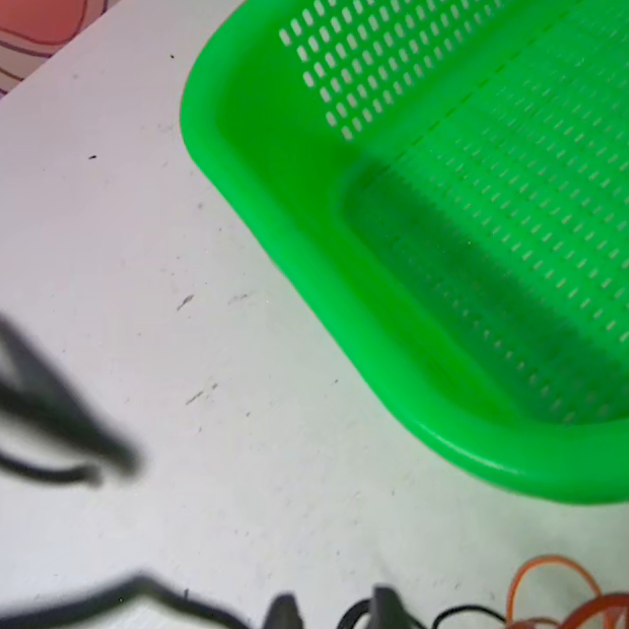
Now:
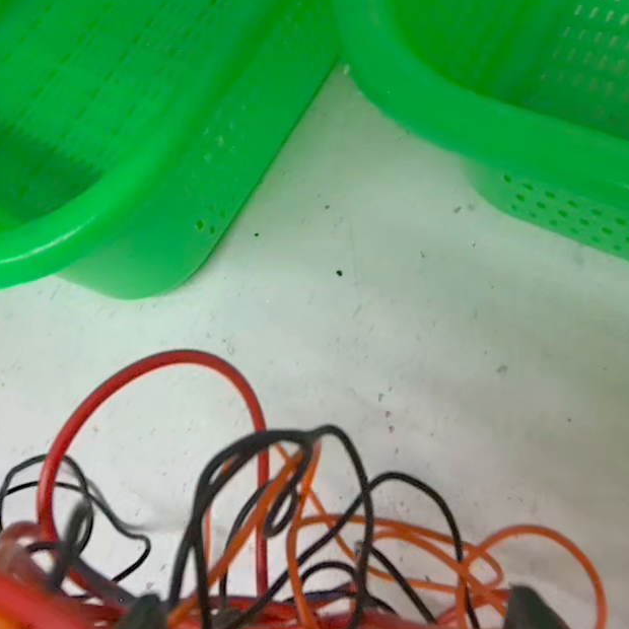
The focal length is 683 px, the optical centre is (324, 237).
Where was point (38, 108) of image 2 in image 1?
[462, 192]
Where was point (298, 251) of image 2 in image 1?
out of view
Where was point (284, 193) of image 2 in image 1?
out of view
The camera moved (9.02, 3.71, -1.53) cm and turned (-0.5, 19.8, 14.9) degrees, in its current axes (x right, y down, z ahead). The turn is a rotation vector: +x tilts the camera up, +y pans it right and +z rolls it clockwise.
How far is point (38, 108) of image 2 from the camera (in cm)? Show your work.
Match in image 1: (462, 192)
Lens distortion: small, but non-square pixels can throw off triangulation
Depth ≈ 34.8 cm
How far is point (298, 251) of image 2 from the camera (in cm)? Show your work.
Match in image 1: out of view, so can't triangulate
Depth ≈ 27.7 cm
